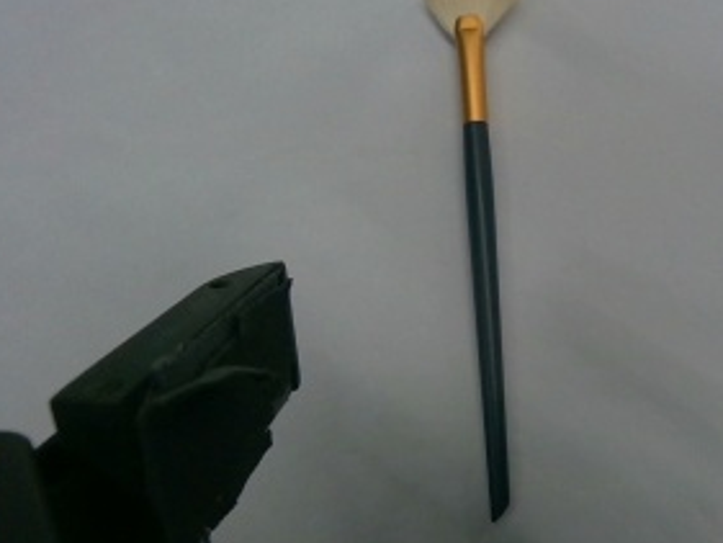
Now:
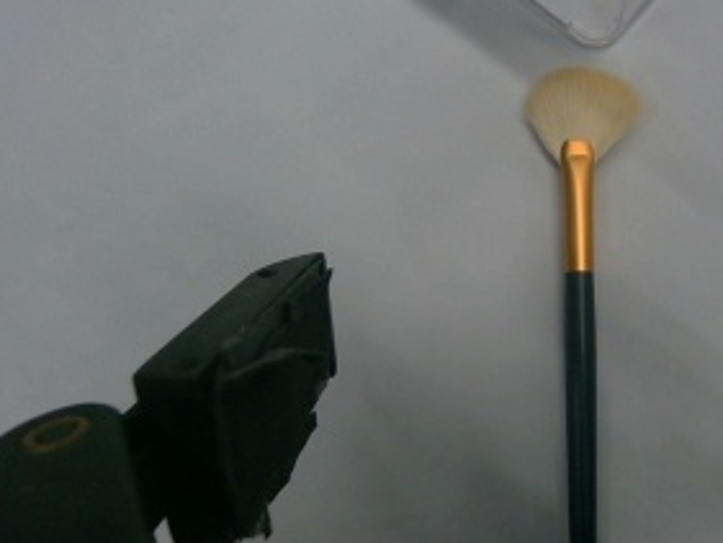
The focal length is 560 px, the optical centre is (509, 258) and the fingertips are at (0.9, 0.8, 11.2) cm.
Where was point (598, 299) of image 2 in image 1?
[493, 149]
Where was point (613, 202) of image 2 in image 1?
[505, 70]
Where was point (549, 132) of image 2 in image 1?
[444, 13]
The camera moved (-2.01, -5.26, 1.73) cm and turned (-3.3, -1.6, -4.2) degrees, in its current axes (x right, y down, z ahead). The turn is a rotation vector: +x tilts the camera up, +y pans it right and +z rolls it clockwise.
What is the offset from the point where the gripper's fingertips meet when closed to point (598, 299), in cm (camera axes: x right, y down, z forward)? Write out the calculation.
Match in image 1: (493, 149)
Lens distortion: small
Without the rotation = (493, 149) rotated by (3.3, 1.6, 4.2) degrees = (518, 115)
Disparity in y = 115 - 299 = -184 px
Pixels from centre = 115 - 258 = -143 px
Depth = (focal length × move down - pixels from centre × move ahead) / disparity = (560 × (-5.26) - (-143) × 1.73) / (-184) = (-2945.6 - (-247.39)) / (-184) = -2698.21 / (-184) = 14.7 cm
Right of the camera = (x - centre x) × depth / focal length = (598 - 509) × 14.7 / 560 = 2.3 cm
Down from the camera = (y - centre y) × depth / focal length = (299 - 258) × 14.7 / 560 = 1.1 cm
Offset = (right, down, depth) - fingertips = (2.3, 1.1, 14.7) - (0.9, 0.8, 11.2) = (1.4, 0.3, 3.5) cm
Would the fingertips close on that exact spot? no
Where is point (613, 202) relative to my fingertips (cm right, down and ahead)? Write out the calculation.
Match in image 1: (505, 70)
Lens distortion: small
Without the rotation = (505, 70) rotated by (3.3, 1.6, 4.2) degrees = (536, 34)
Disparity in y = 34 - 202 = -168 px
Pixels from centre = 34 - 258 = -224 px
Depth = (focal length × move down - pixels from centre × move ahead) / disparity = (560 × (-5.26) - (-224) × 1.73) / (-168) = (-2945.6 - (-387.52)) / (-168) = -2558.08 / (-168) = 15.2 cm
Right of the camera = (x - centre x) × depth / focal length = (613 - 509) × 15.2 / 560 = 2.8 cm
Down from the camera = (y - centre y) × depth / focal length = (202 - 258) × 15.2 / 560 = -1.5 cm
Offset = (right, down, depth) - fingertips = (2.8, -1.5, 15.2) - (0.9, 0.8, 11.2) = (1.9, -2.3, 4.0) cm
Would the fingertips close on that exact spot? no
